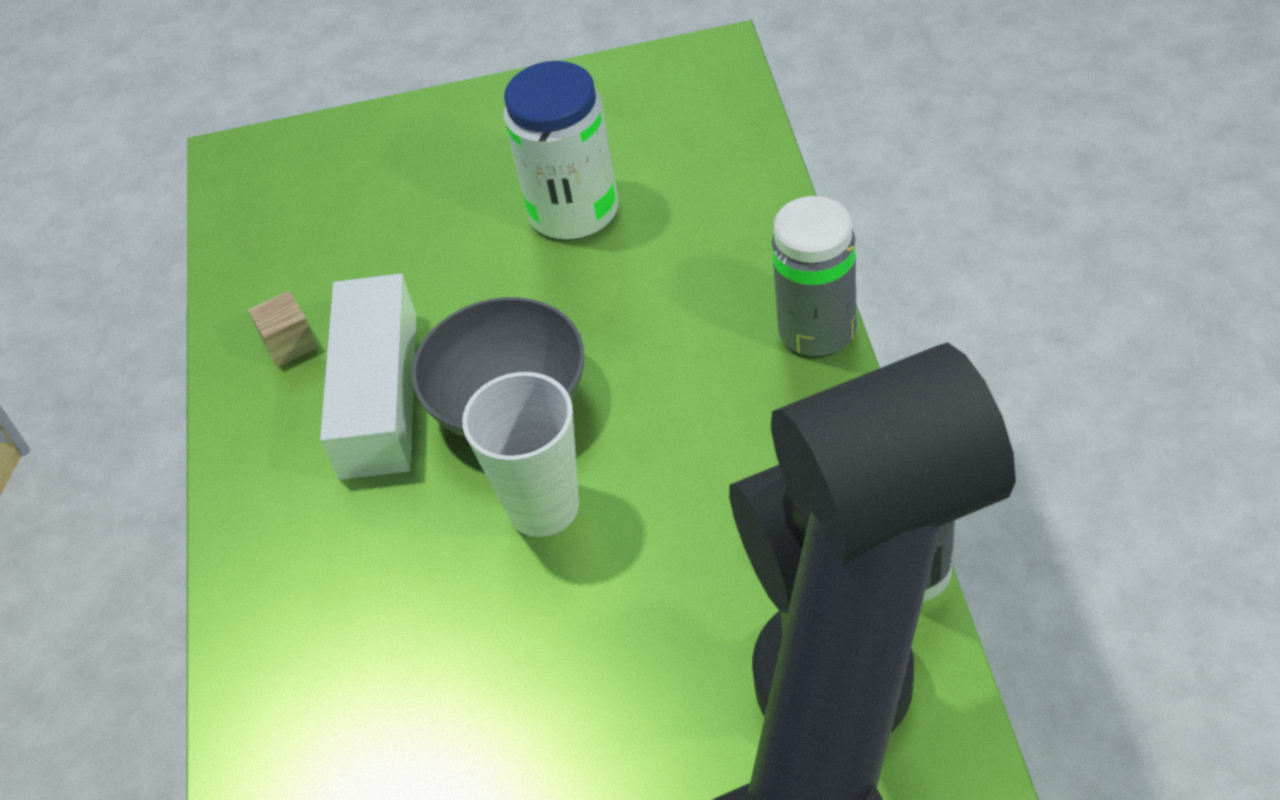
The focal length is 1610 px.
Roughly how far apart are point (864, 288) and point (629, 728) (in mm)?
1329

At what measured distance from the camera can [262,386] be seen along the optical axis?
4.261ft

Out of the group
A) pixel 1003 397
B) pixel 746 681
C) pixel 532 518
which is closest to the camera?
pixel 746 681

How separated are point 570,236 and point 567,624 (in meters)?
0.372

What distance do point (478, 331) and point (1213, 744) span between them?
104.1cm

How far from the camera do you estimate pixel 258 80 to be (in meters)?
2.758

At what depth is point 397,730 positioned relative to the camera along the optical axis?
3.573ft

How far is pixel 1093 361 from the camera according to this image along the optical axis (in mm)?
2171

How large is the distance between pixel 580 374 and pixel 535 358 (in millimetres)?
76

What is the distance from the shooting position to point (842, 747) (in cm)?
75.5

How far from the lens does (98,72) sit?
2824mm

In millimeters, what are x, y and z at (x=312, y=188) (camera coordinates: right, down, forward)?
(-293, -190, 1441)

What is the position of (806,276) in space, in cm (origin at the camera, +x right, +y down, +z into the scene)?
(12.2, -9.0, 117.6)

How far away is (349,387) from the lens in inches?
48.03

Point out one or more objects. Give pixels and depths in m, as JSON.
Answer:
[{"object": "cube", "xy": [283, 328], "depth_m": 1.286}, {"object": "bowl", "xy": [493, 353], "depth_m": 1.280}]

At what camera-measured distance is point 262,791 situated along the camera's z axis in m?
1.072

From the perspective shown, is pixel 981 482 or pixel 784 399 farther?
pixel 784 399

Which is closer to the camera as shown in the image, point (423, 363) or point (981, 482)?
point (981, 482)
